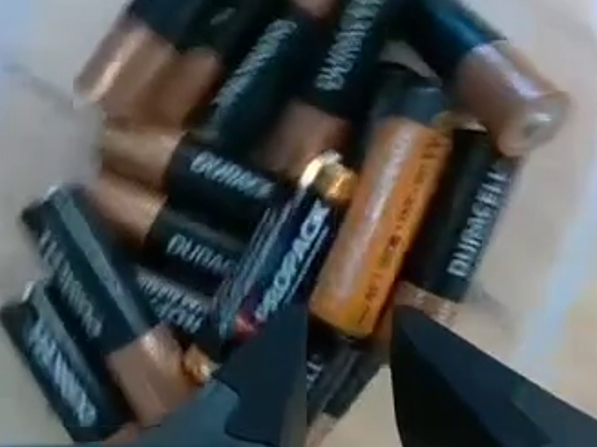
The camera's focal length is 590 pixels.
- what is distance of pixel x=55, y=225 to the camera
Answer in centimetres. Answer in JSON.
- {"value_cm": 11.2}
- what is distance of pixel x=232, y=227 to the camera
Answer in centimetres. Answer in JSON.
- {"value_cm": 11.3}
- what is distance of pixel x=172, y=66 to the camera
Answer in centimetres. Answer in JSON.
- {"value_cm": 11.1}
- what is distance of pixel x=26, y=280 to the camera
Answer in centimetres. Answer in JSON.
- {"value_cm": 14.0}
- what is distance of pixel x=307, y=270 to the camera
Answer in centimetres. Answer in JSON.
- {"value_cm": 10.5}
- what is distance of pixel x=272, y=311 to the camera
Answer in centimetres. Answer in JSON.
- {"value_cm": 10.4}
